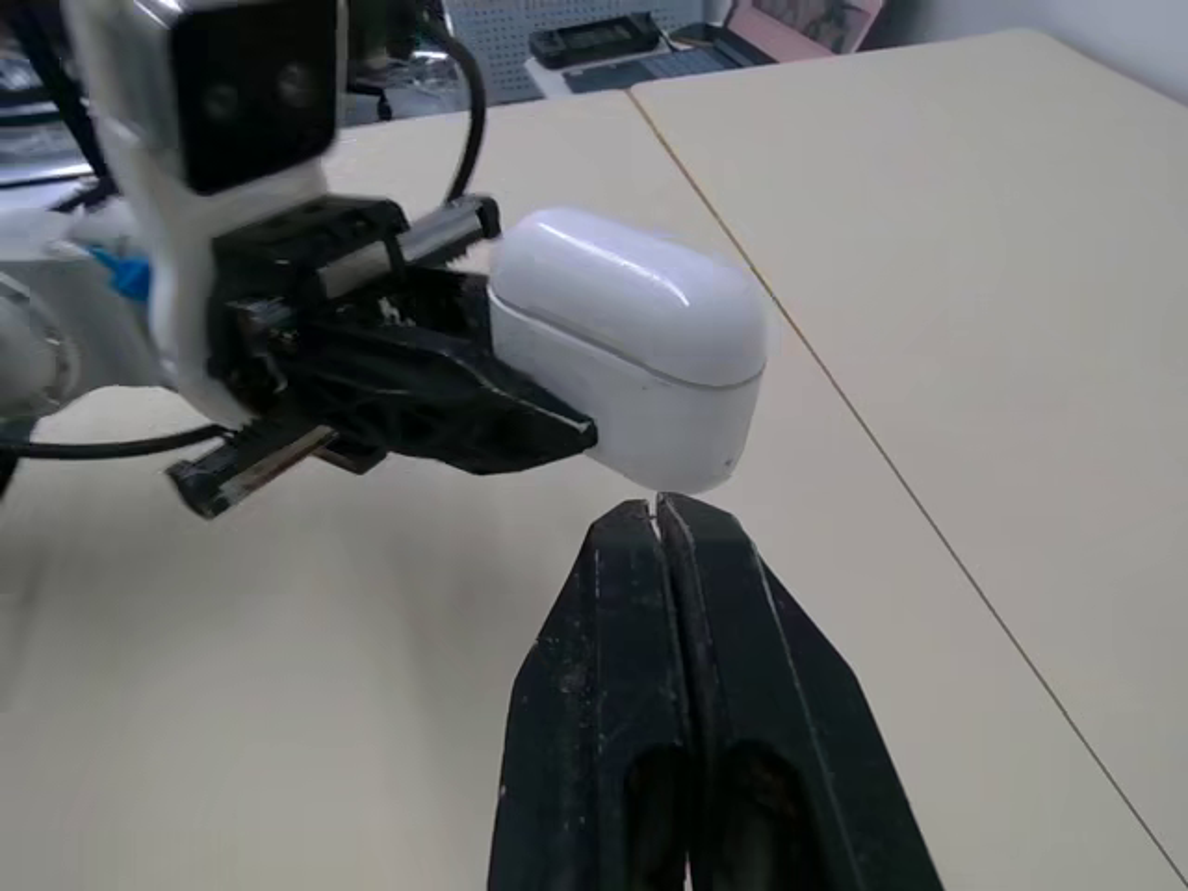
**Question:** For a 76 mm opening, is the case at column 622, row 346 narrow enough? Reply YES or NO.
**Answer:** YES

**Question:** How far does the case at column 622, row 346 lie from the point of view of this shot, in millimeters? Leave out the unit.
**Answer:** 111

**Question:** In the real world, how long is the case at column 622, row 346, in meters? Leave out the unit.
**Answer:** 0.048

